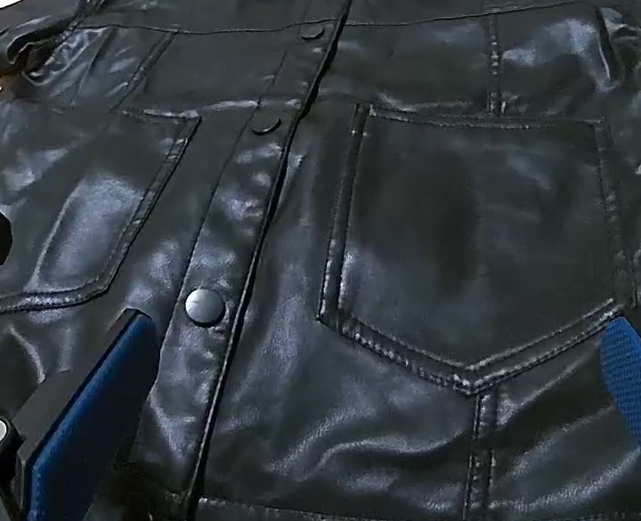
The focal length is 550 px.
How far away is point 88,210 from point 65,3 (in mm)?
273

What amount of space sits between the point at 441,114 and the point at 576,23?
11.2cm

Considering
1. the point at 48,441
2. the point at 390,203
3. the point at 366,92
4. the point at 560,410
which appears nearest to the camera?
the point at 48,441

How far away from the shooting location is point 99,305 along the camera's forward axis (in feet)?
0.724

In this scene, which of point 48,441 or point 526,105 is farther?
point 526,105

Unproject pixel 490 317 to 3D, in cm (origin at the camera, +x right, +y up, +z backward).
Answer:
(6.1, -2.2, -19.3)

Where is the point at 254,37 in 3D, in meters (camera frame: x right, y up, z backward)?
(-0.047, 0.146, -0.341)

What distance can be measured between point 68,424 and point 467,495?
0.423 feet

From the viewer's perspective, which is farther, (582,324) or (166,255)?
(166,255)

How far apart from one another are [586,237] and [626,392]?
119 millimetres

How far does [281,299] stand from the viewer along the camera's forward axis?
21.4 centimetres

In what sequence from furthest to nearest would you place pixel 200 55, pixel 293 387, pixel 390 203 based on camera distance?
1. pixel 200 55
2. pixel 390 203
3. pixel 293 387

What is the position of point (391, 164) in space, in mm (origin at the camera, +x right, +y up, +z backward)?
(32, 43, -243)

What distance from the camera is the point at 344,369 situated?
0.642 feet

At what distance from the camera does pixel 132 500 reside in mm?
180

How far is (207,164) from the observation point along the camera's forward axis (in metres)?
0.261

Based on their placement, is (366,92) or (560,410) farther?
(366,92)

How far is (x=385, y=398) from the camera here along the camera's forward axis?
0.614ft

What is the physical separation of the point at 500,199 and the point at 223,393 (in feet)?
0.446

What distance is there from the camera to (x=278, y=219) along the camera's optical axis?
0.237 m

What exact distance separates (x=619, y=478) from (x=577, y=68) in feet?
0.682

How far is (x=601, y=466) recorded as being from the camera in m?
0.153

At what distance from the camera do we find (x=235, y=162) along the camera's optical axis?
258mm
